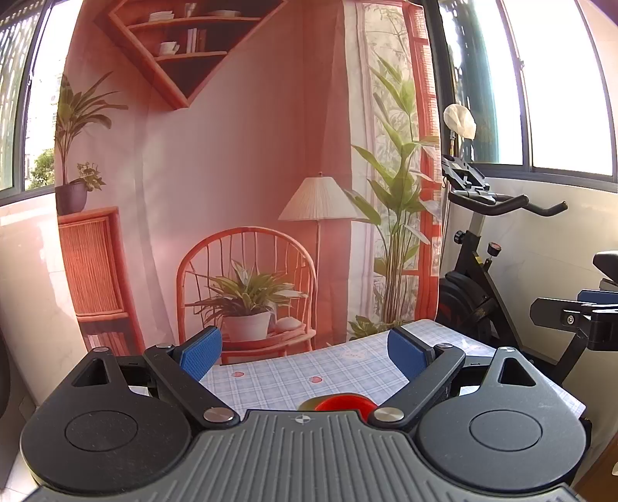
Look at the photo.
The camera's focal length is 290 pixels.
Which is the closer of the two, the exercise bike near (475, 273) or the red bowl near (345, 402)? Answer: red bowl
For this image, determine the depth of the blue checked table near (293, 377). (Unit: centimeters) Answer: 63.0
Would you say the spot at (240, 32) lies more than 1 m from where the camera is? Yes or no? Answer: No.
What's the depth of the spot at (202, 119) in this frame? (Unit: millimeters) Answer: 645
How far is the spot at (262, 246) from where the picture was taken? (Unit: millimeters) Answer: 782
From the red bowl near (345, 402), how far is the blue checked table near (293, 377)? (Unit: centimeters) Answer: 21.1
